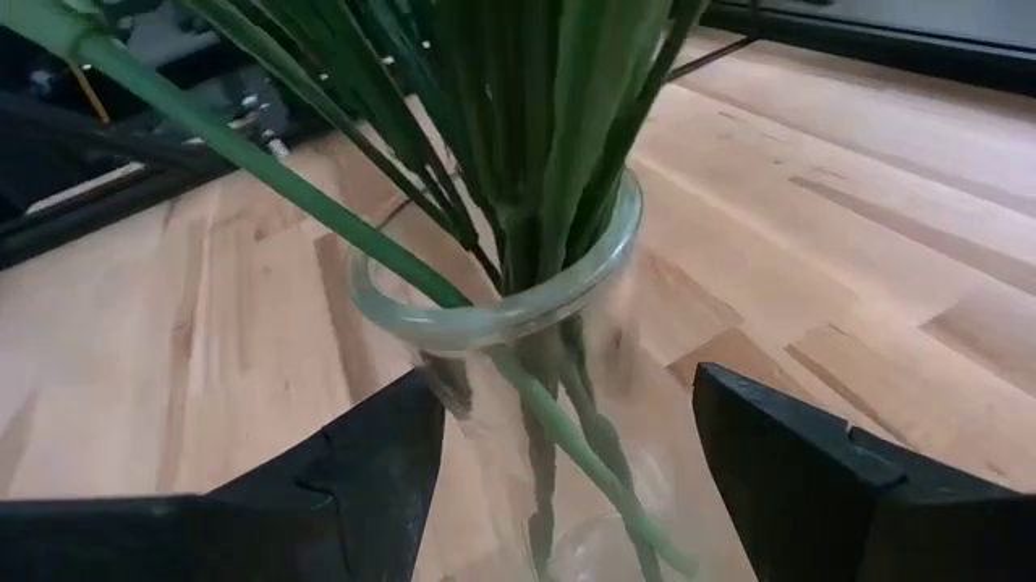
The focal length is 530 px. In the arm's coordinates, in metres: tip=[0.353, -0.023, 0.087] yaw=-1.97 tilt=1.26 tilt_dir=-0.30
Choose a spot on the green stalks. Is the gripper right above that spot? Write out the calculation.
Green stalks: at (534, 178)
Spot straight below the gripper: (578, 380)
Gap right in the image ≈ 0.004 m
Gap up in the image ≈ -0.003 m
Image right, in the arm's axes = (cos(yaw), sin(yaw)) = (cos(-1.97), sin(-1.97)) = (-0.389, -0.921)
Image up, in the arm's axes = (-sin(yaw), cos(yaw)) = (0.921, -0.389)
Move = gap right * image right + gap up * image up = 0.004 * (-0.389, -0.921) + (-0.003) * (0.921, -0.389) = (-0.004, -0.003) m
New position = tip + move = (0.353, -0.023) + (-0.004, -0.003) = (0.349, -0.026) m
Length of the move = sqrt((-0.004)^2 + (-0.003)^2) = 0.005 m
Lined up (within 0.02 m)? 0.005 < 0.02, so yes
